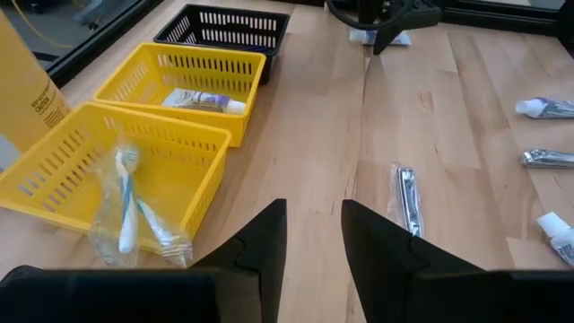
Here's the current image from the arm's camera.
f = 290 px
Query: How far must the fingertips go to be at the yellow slotted plastic bin at pixel (162,67)?
A. 0.154 m
B. 0.330 m
Result: B.
Query: How far must the fingertips go to be at the tube at pixel (539,108)?
A. 0.185 m
B. 0.400 m
C. 0.086 m
Result: B.
